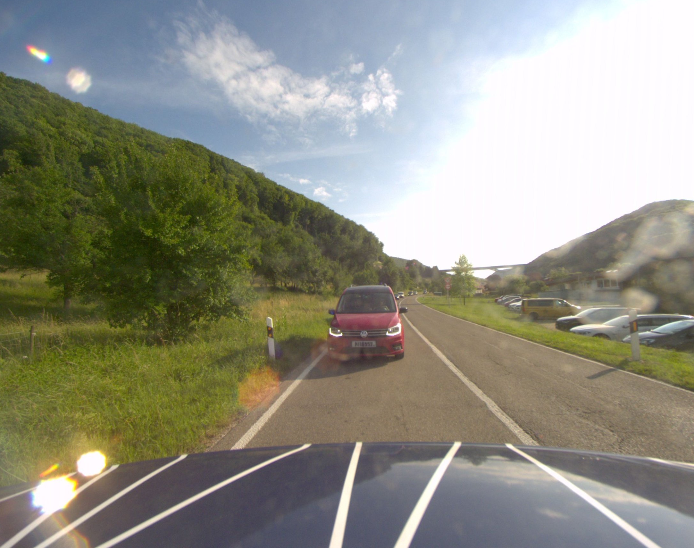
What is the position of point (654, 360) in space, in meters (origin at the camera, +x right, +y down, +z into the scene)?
(8.69, 2.43, 7.67)

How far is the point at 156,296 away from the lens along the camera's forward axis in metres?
8.80

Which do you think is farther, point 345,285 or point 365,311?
point 345,285

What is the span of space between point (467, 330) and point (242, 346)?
351 inches

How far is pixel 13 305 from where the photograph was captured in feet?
50.9

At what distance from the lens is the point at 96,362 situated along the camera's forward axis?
728 cm

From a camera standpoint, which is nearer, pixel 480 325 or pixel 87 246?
pixel 480 325

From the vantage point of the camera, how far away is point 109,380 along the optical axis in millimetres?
5602

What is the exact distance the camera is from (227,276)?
1027 centimetres

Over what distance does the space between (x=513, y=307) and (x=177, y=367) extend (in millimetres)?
40265

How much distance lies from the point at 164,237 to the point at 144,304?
6.52 feet

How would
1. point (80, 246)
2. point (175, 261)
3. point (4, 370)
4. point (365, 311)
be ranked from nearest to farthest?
point (4, 370) < point (365, 311) < point (175, 261) < point (80, 246)

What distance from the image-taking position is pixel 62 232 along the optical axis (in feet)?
53.8

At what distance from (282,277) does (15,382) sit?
28.9 m

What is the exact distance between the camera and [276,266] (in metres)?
33.9

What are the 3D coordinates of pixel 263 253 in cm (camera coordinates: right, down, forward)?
(-904, -209, 3278)

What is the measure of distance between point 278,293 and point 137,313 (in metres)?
23.9

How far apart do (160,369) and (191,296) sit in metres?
4.39

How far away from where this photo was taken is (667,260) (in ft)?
91.1

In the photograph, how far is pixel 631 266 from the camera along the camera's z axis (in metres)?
28.4

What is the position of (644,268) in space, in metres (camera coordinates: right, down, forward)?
(33.53, -0.63, 31.45)

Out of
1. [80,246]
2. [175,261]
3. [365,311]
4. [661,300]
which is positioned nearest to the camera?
[365,311]

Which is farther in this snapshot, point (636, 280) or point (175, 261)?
point (636, 280)
